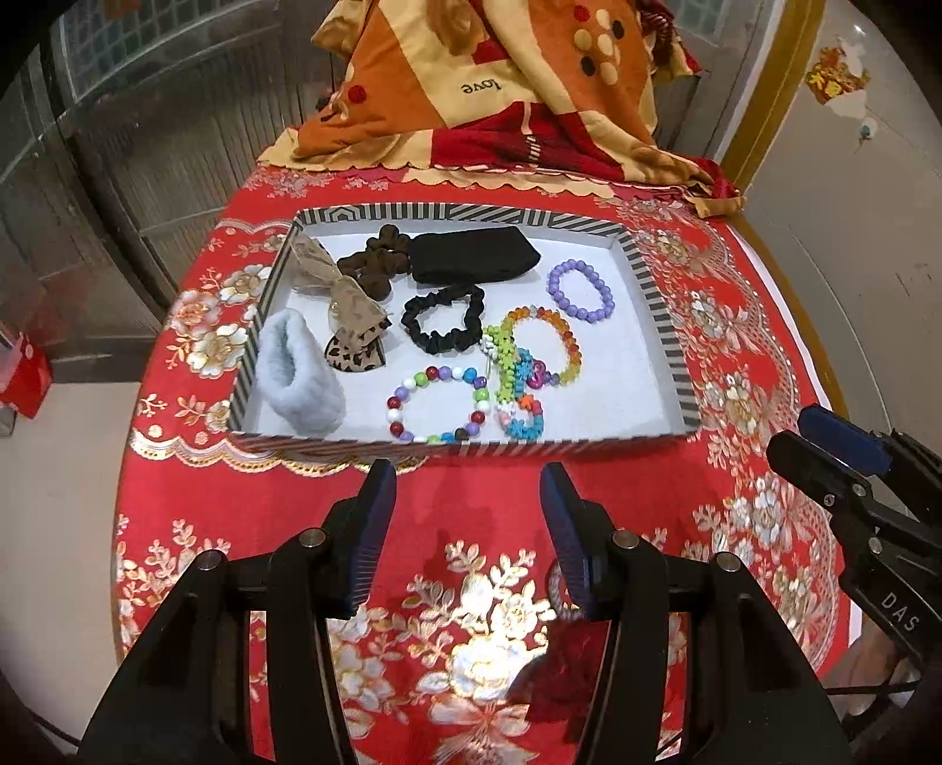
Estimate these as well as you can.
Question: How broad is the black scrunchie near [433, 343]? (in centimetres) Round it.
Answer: 6 centimetres.

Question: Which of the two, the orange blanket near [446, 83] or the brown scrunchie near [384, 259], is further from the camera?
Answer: The orange blanket.

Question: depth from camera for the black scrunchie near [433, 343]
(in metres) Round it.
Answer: 0.27 metres.

